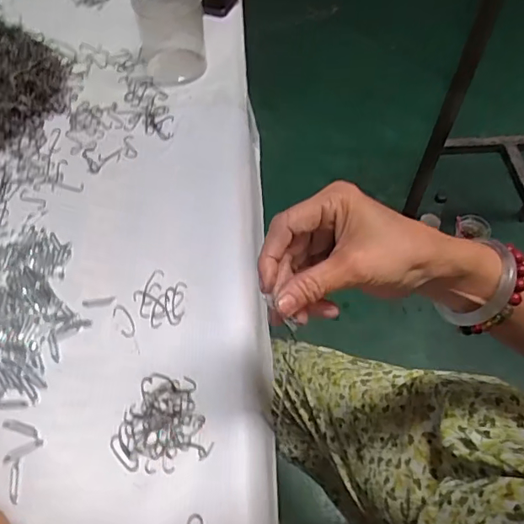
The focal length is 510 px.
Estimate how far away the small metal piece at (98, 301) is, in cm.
50.6
